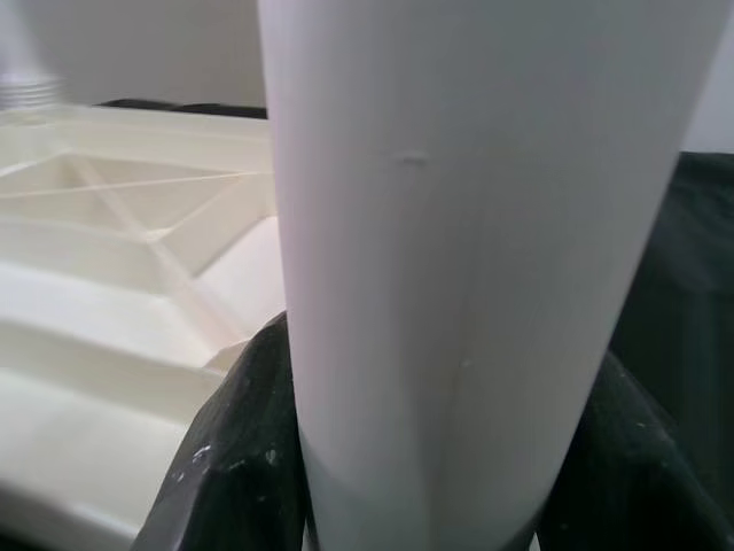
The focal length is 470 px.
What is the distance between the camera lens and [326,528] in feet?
0.207

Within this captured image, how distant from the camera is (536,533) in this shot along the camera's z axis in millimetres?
64

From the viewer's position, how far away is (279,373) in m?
0.064

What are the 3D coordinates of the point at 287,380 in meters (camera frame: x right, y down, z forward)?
(-0.011, 0.015, 0.064)

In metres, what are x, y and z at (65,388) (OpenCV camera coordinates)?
(-0.124, 0.049, 0.190)

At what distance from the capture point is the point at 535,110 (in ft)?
0.137

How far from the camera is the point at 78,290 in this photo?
0.253 m

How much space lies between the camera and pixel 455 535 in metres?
0.058

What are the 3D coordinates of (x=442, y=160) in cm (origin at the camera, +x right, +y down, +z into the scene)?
(0.8, -1.1, 4.5)

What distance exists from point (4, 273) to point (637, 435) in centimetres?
31.9

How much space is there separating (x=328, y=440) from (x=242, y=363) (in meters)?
0.019

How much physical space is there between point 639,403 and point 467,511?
0.026 metres

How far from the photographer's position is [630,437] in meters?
0.056

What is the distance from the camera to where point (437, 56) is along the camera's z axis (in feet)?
0.136

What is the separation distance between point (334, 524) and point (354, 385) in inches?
0.91

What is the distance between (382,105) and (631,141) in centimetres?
2.4

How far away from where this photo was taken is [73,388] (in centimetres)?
19.0
